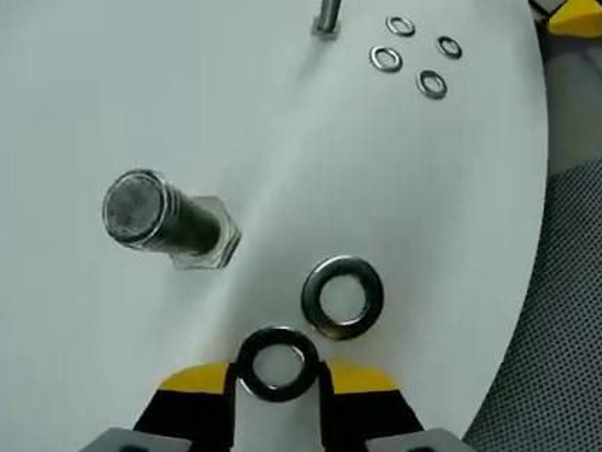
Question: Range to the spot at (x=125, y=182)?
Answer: From the look of it, the spot at (x=125, y=182) is 2.4 inches from the camera.

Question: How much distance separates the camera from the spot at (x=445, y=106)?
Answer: The spot at (x=445, y=106) appears at a camera distance of 5.8 inches.

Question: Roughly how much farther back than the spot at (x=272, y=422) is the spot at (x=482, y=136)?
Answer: Behind the spot at (x=272, y=422), at a greater camera distance, sits the spot at (x=482, y=136), by 1.0 inches.

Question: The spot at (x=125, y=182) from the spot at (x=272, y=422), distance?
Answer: As the crow flies, the spot at (x=125, y=182) to the spot at (x=272, y=422) is 4.8 inches.

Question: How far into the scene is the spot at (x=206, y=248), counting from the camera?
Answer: The depth at the spot at (x=206, y=248) is 4.2 inches.

